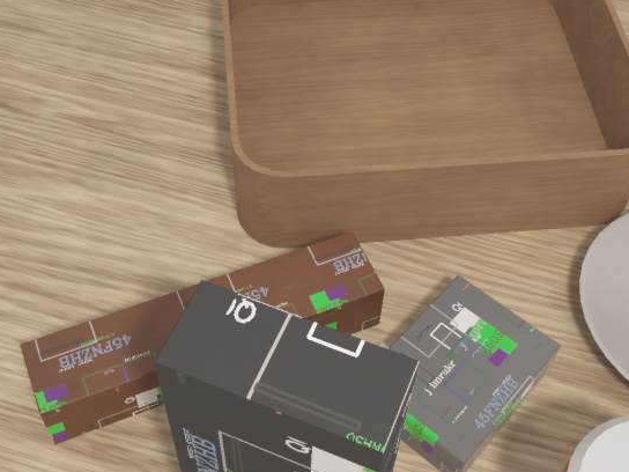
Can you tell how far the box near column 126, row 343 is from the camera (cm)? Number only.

48.4

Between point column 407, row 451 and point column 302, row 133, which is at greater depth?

point column 302, row 133

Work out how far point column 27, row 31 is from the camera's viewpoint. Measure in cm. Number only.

67.5

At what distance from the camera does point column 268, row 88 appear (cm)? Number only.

64.3

